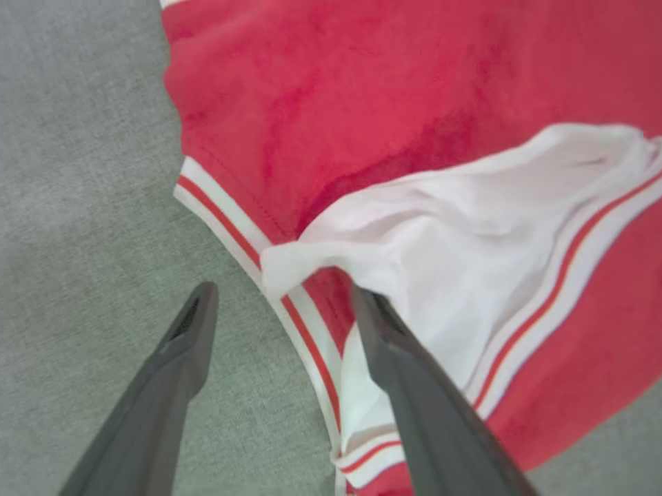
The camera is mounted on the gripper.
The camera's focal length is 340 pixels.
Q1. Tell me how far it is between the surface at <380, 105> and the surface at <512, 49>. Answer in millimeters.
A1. approx 61 millimeters

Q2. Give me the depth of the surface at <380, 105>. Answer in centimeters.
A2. Looks like 14.9 centimeters.

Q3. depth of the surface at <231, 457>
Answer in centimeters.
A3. Roughly 14.9 centimeters from the viewpoint.

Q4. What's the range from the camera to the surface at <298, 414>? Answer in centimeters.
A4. It's about 15.0 centimeters away.

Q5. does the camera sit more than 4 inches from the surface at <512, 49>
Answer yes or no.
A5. Yes.

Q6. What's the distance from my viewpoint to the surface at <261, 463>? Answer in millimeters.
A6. Close to 151 millimeters.

